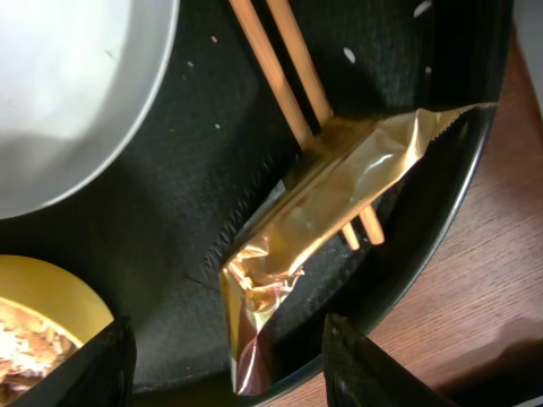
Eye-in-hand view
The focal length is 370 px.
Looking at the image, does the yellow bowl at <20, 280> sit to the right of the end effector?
No.
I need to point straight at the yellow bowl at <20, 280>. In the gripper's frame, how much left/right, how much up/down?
Left 9.1 cm and down 2.8 cm.
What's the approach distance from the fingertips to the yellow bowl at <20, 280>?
~5.7 cm.
